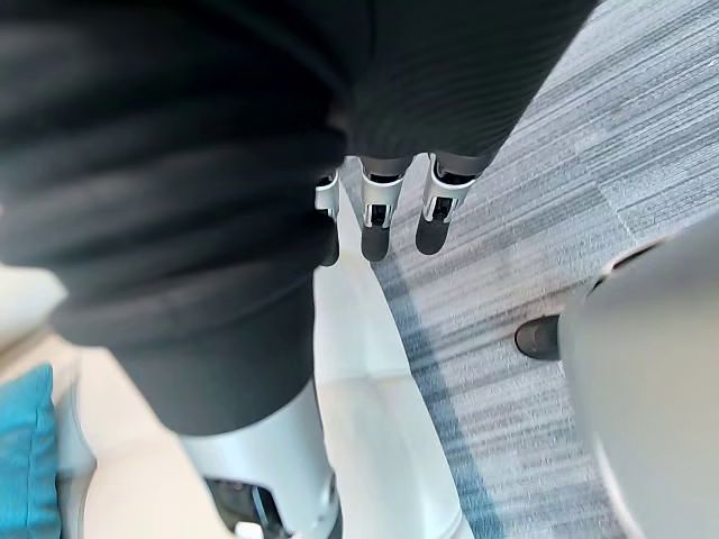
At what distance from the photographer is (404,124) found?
77 millimetres

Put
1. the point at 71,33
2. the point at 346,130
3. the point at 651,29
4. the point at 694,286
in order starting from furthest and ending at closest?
the point at 651,29, the point at 694,286, the point at 346,130, the point at 71,33

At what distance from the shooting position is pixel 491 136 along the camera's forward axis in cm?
8.9

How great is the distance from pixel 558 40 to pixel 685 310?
0.299ft

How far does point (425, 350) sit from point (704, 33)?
67.8 centimetres

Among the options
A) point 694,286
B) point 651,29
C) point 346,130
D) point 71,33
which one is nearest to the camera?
point 71,33

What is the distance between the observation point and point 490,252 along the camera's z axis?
0.604 meters

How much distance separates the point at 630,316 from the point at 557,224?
0.525 m

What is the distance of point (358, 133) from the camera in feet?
0.259

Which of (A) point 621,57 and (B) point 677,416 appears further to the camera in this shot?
(A) point 621,57

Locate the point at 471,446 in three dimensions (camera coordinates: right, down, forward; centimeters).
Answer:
(20.3, 27.2, 57.7)

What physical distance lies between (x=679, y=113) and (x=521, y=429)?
0.546m

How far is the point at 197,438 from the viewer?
6.2cm

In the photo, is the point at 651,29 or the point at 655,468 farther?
the point at 651,29

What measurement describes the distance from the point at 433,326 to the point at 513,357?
0.142 m

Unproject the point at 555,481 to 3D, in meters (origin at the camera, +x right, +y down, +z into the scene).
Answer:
(0.311, 0.298, 0.520)

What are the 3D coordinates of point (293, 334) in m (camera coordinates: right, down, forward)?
(-0.011, 0.009, 0.064)

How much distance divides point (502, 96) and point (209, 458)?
0.094 meters

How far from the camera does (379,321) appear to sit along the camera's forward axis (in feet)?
1.785

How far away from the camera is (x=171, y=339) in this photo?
5.2 centimetres

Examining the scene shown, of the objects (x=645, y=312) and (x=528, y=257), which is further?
(x=528, y=257)

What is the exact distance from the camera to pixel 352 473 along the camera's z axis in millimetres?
319

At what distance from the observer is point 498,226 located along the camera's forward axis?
0.604 m
